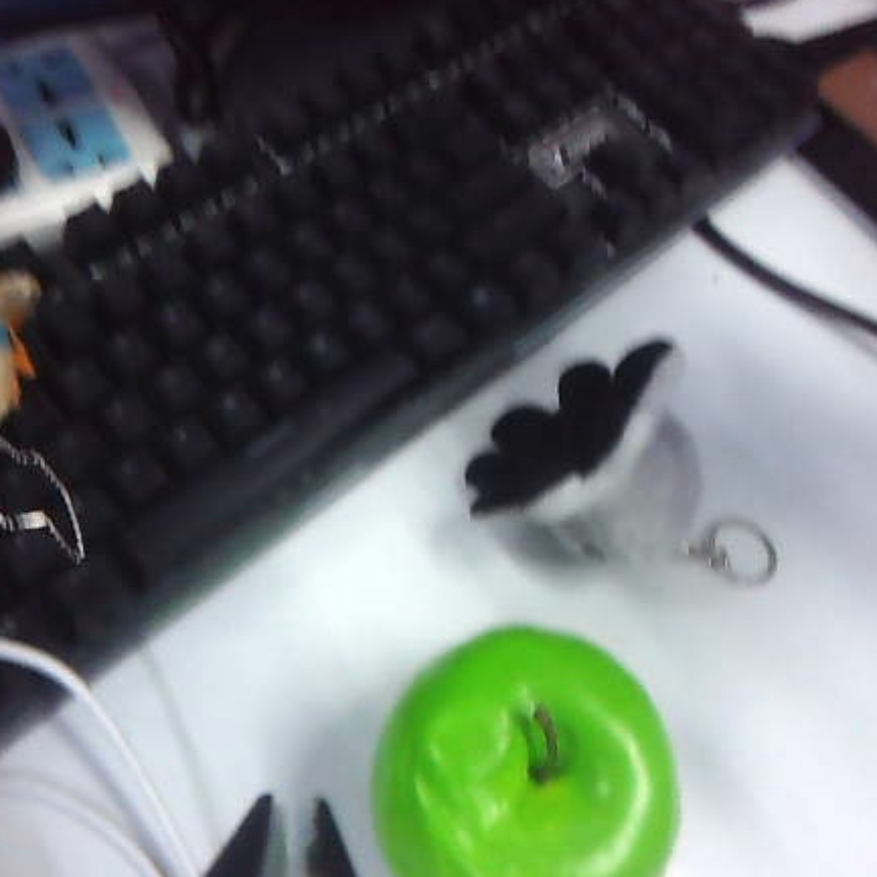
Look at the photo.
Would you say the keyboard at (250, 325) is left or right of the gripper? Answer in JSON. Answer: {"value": "left"}
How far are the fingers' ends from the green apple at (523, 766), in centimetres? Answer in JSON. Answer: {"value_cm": 14.3}
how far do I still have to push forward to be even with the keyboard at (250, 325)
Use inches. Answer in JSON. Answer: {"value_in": 9.0}
